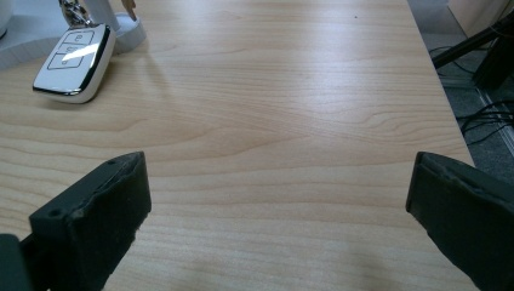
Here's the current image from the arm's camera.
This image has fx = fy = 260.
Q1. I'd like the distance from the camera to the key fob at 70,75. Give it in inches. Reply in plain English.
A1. 7 in.

